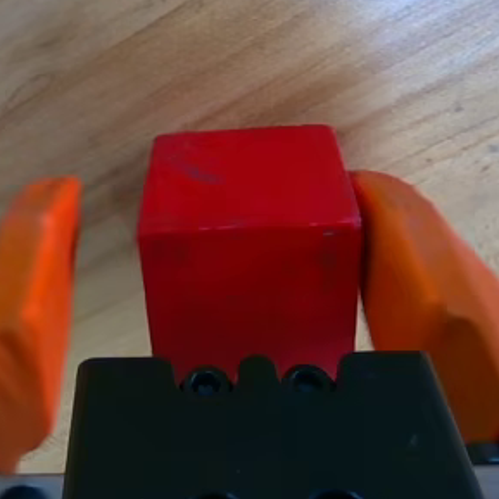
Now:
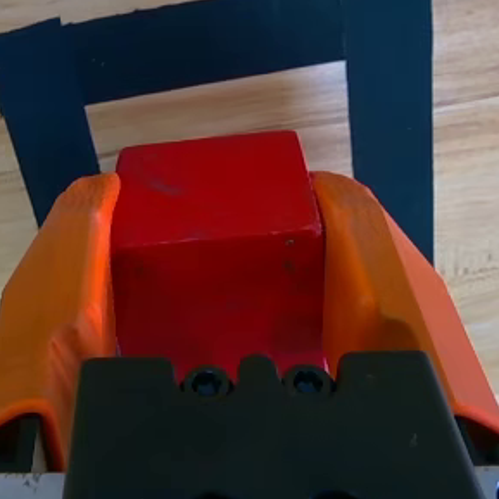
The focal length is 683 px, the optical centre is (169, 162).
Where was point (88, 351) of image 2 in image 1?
on the gripper
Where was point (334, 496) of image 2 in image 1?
on the gripper
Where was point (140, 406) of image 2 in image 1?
on the gripper
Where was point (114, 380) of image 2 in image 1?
on the gripper
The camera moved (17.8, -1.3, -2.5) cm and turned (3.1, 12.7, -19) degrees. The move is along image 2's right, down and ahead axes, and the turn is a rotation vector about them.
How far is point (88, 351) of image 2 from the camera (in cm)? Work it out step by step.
In image 1: it moves with the camera, so can't triangulate
Depth by eye: about 9.9 cm
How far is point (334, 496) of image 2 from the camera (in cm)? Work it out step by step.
In image 1: it moves with the camera, so can't triangulate
Depth by eye: about 6.5 cm
